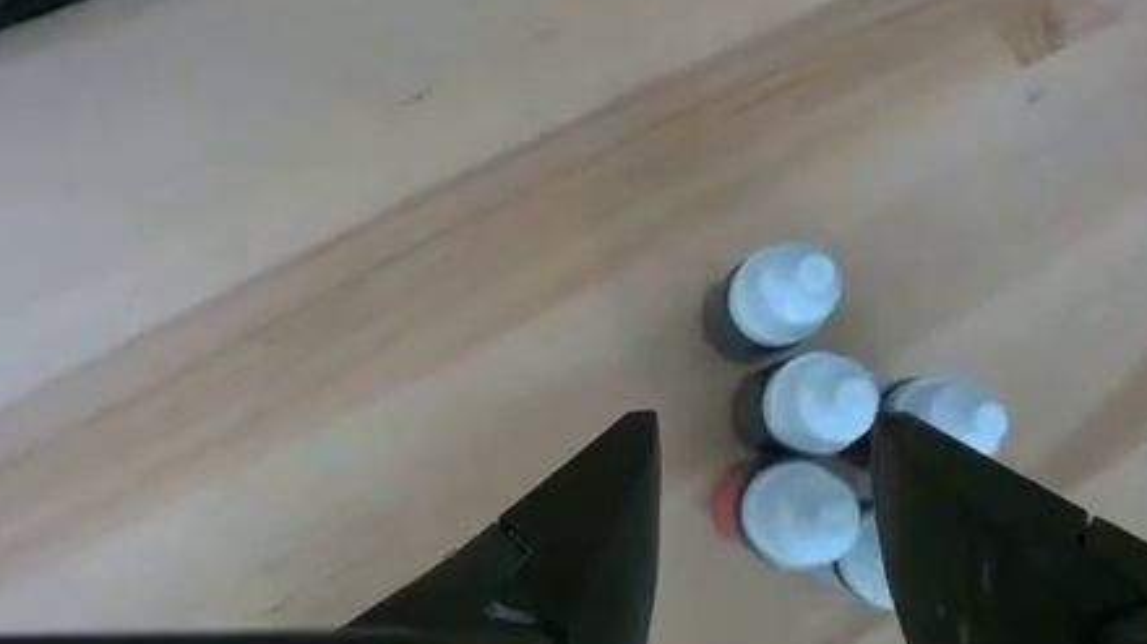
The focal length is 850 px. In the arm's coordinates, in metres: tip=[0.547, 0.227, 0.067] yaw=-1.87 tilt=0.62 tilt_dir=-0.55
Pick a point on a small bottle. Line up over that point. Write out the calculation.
Small bottle: at (785, 501)
Spot straight below the gripper: (694, 482)
Error right in the image ≈ 0.008 m
Error up in the image ≈ -0.004 m
Image right, in the arm's axes = (cos(yaw), sin(yaw)) = (cos(-1.87), sin(-1.87)) = (-0.295, -0.956)
Image up, in the arm's axes = (-sin(yaw), cos(yaw)) = (0.956, -0.295)
Move = error right · image right + error up · image up = 0.008 · (-0.295, -0.956) + (-0.004) · (0.956, -0.295) = (-0.006, -0.006) m
New position = tip + move = (0.547, 0.227) + (-0.006, -0.006) = (0.541, 0.221) m
Length of the move = √((-0.006)² + (-0.006)²) = 0.008 m
Already lined up (within 0.02 m)? 0.008 < 0.02, so yes
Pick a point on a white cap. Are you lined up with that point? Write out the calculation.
White cap: at (785, 282)
Spot straight below the gripper: (694, 482)
Error right in the image ≈ 0.007 m
Error up in the image ≈ 0.031 m
Image right, in the arm's axes = (cos(yaw), sin(yaw)) = (cos(-1.87), sin(-1.87)) = (-0.295, -0.956)
Image up, in the arm's axes = (-sin(yaw), cos(yaw)) = (0.956, -0.295)
Move = error right · image right + error up · image up = 0.007 · (-0.295, -0.956) + 0.031 · (0.956, -0.295) = (0.028, -0.016) m
New position = tip + move = (0.547, 0.227) + (0.028, -0.016) = (0.575, 0.211) m
Length of the move = √(0.028² + (-0.016)²) = 0.032 m
Lined up (within 0.02 m)? 0.032 ≥ 0.02, so no
